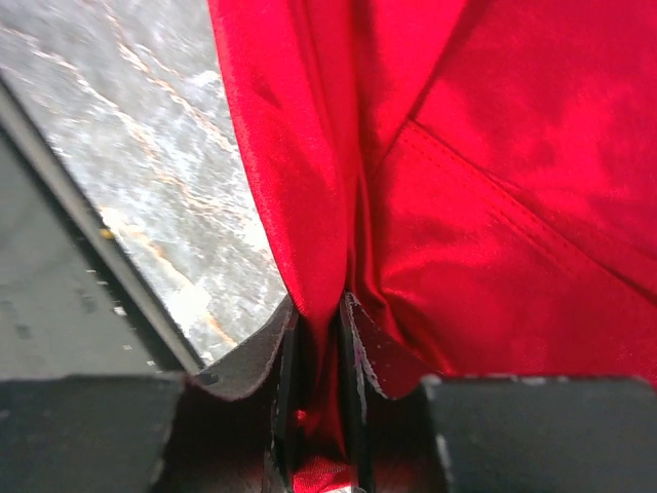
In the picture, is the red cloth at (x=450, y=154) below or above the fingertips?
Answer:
above
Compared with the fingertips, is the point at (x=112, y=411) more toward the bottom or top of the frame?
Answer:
bottom
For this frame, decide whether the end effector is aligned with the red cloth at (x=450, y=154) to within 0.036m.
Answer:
no
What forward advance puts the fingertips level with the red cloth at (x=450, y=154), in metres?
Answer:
0.030
